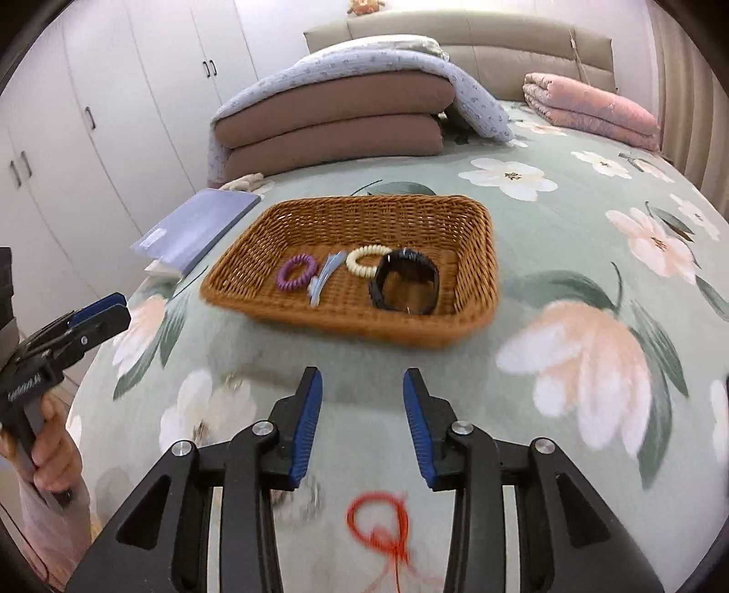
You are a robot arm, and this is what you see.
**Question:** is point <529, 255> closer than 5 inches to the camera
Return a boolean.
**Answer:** False

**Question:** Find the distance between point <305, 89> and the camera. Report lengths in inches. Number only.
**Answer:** 19.8

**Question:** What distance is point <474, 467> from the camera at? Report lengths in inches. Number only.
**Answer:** 2.4

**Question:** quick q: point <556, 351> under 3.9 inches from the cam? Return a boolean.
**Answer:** False

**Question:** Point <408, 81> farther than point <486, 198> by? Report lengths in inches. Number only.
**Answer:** 2.8

